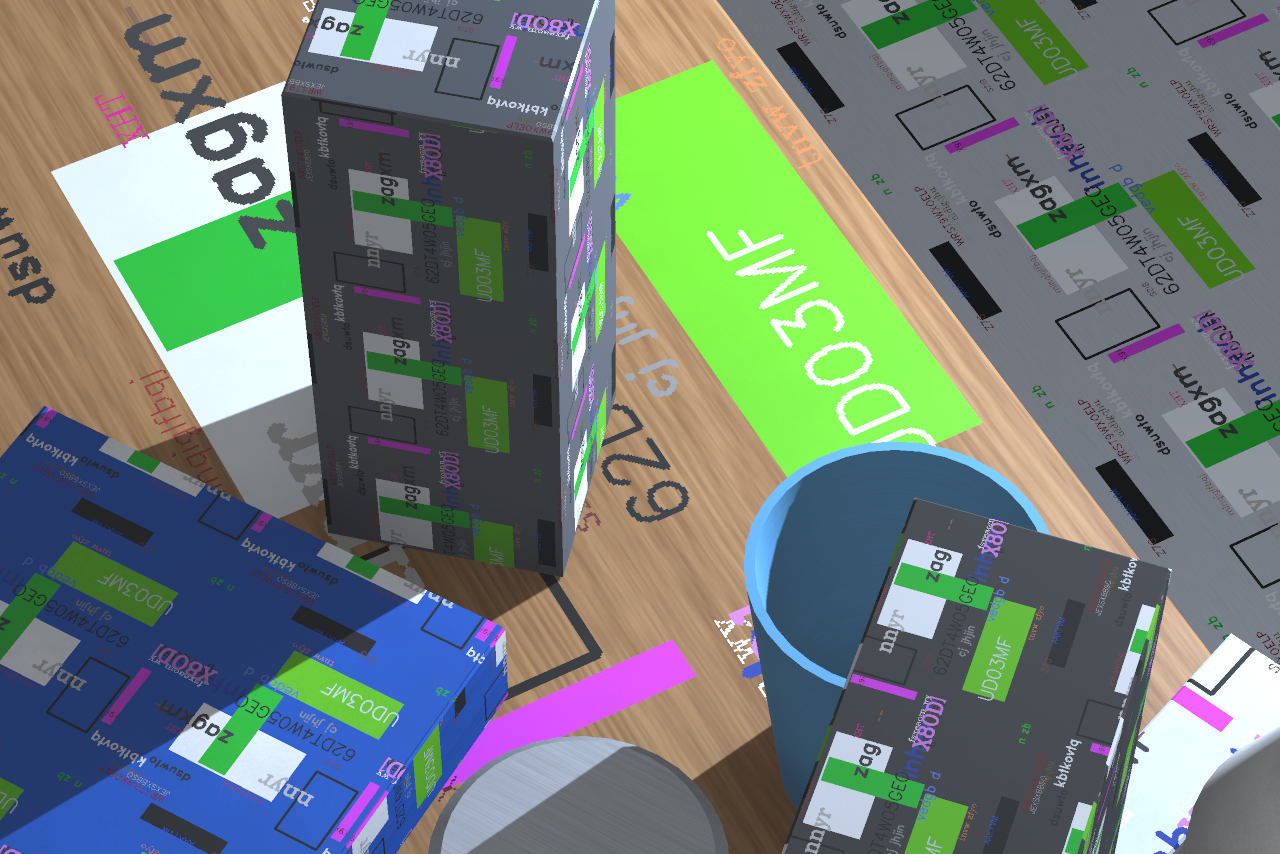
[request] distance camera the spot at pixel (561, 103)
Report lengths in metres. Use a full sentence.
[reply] In this image, the depth of the spot at pixel (561, 103) is roughly 1.005 m.
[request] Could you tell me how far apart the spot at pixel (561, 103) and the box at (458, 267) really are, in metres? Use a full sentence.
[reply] The real-world distance between the spot at pixel (561, 103) and the box at (458, 267) is approximately 0.067 m.
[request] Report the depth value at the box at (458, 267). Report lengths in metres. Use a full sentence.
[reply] The distance between the lens and the box at (458, 267) is 1.049 m.
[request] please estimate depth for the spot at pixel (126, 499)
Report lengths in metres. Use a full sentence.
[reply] The camera sees the spot at pixel (126, 499) at a depth of 1.132 m.
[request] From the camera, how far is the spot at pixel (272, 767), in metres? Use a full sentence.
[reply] The spot at pixel (272, 767) sits 1.076 m from the camera.
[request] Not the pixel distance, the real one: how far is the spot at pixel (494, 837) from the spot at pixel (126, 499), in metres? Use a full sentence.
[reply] The spot at pixel (494, 837) and the spot at pixel (126, 499) sit about 0.162 m from each other.
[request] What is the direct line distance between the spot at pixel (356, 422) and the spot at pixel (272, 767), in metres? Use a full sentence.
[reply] The real-world distance between the spot at pixel (356, 422) and the spot at pixel (272, 767) is approximately 0.109 m.
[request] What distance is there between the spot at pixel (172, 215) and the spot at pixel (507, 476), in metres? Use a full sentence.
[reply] The spot at pixel (172, 215) and the spot at pixel (507, 476) sit about 0.188 m from each other.
